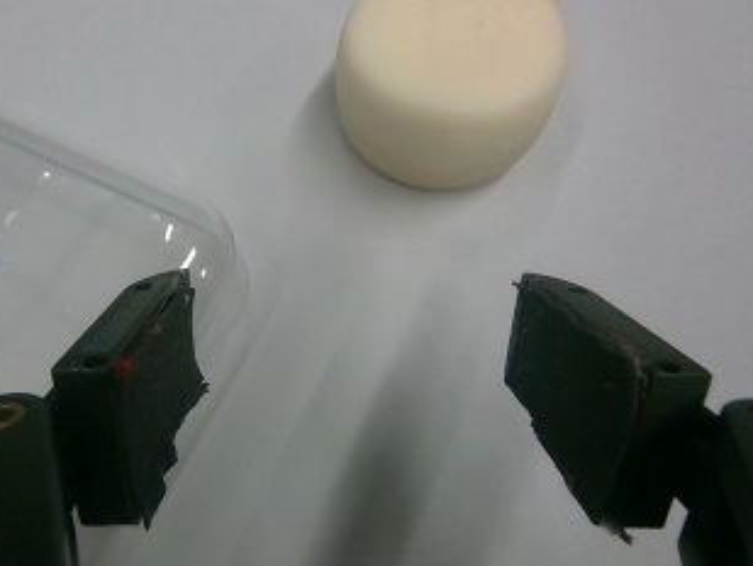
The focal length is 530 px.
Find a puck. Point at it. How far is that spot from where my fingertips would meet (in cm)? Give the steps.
Where the fingertips would meet: at (349, 328), depth: about 11.4 cm
Puck: at (452, 84), depth: about 13.7 cm
Ahead = object depth - fingertip depth = 13.7 - 11.4 = 2.3 cm
Right of the fingertips: about 2.8 cm
Down from the fingertips: about -6.2 cm
Straight-line distance = sqrt(ahead^2 + right^2 + down^2) = sqrt(2.3^2 + 2.8^2 + (-6.2)^2) = 7.2 cm
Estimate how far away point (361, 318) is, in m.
0.153
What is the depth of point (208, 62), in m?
0.194
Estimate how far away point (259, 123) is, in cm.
18.2
